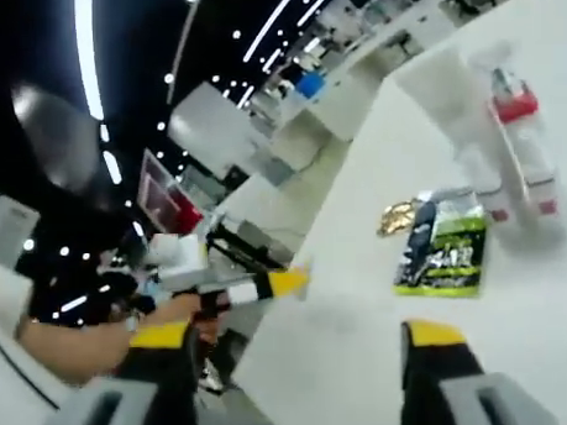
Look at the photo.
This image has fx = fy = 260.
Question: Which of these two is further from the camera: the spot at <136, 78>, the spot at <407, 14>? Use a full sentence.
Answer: Comparing the spot at <136, 78> with the spot at <407, 14>, the object at greater depth is the spot at <136, 78>.

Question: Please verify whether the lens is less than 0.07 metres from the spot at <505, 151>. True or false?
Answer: false

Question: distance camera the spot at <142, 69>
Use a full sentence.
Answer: Measured from the camera, the spot at <142, 69> is 2.73 metres away.

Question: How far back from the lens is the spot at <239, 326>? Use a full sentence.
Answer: Measured from the camera, the spot at <239, 326> is 1.81 metres away.

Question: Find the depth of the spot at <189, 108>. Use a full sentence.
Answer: From the viewpoint of this photo, the spot at <189, 108> is 4.27 metres away.

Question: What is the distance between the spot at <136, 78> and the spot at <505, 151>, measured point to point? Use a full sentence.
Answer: The actual distance between the spot at <136, 78> and the spot at <505, 151> is close to 3.87 metres.

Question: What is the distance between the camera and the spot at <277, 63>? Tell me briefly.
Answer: The spot at <277, 63> is at a depth of 4.95 metres.

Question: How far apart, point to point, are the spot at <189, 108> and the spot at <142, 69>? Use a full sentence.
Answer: In the real scene, the spot at <189, 108> and the spot at <142, 69> are separated by 1.55 metres, point to point.

